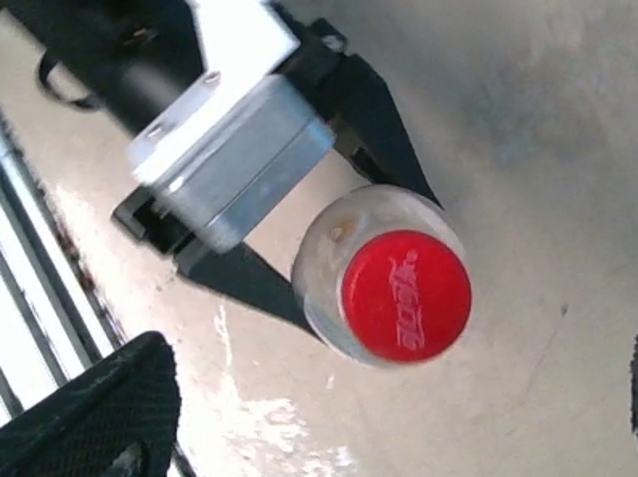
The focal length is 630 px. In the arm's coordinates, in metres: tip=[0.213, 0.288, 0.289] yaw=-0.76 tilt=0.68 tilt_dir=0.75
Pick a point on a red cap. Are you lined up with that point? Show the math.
Red cap: at (405, 297)
Going straight down, the gripper lands at: (397, 334)
Error right in the image ≈ 0.002 m
Error up in the image ≈ 0.008 m
Image right, in the arm's axes = (cos(yaw), sin(yaw)) = (cos(-0.76), sin(-0.76)) = (0.725, -0.689)
Image up, in the arm's axes = (-sin(yaw), cos(yaw)) = (0.689, 0.725)
Move = error right × image right + error up × image up = 0.002 × (0.725, -0.689) + 0.008 × (0.689, 0.725) = (0.007, 0.004) m
New position = tip + move = (0.213, 0.288) + (0.007, 0.004) = (0.220, 0.292) m
Length of the move = √(0.007² + 0.004²) = 0.008 m
Lined up (within 0.02 m)? 0.008 < 0.02, so yes
